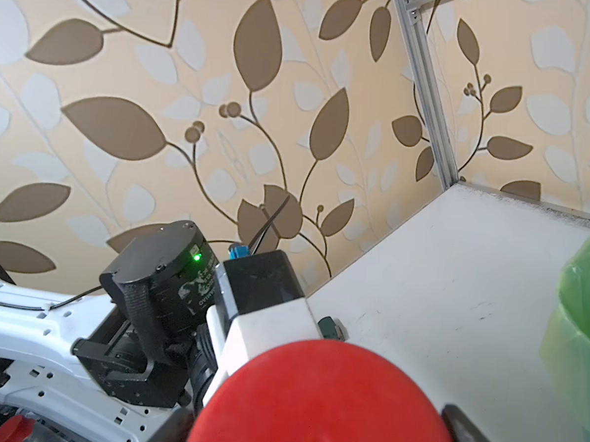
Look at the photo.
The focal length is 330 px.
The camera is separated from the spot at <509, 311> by 20.0 inches.
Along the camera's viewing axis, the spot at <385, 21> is 28.5 inches out.
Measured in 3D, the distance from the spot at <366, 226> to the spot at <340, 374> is 31.1 inches.
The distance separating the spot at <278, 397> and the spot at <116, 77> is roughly 25.6 inches.
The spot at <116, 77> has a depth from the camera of 23.4 inches.
